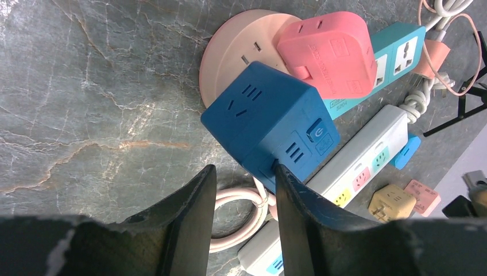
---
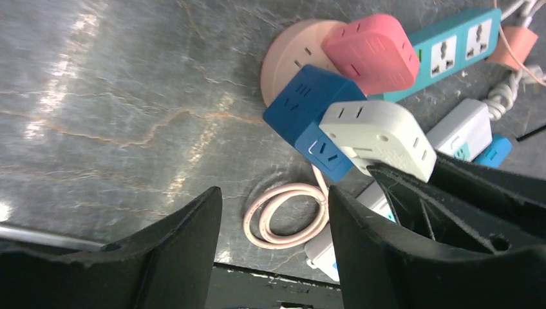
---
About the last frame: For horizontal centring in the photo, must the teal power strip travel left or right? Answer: Left.
